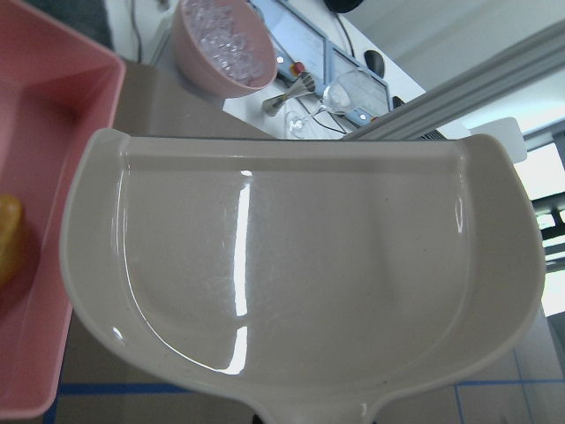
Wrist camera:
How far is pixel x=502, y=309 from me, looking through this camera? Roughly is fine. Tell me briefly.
Somewhere near 22 cm.
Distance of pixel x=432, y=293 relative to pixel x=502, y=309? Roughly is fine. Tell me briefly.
Roughly 4 cm.
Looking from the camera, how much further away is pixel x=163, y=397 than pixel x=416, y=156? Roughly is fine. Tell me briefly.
18 cm, approximately.
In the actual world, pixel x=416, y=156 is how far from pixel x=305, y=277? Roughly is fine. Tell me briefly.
Around 11 cm.
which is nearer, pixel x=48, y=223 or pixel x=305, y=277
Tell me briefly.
Should be pixel x=305, y=277.
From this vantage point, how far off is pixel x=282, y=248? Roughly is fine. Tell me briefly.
25 cm or so.
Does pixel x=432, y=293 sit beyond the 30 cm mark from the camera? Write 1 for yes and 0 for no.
0
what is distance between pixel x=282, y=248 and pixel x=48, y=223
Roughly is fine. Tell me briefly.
29 cm or so.
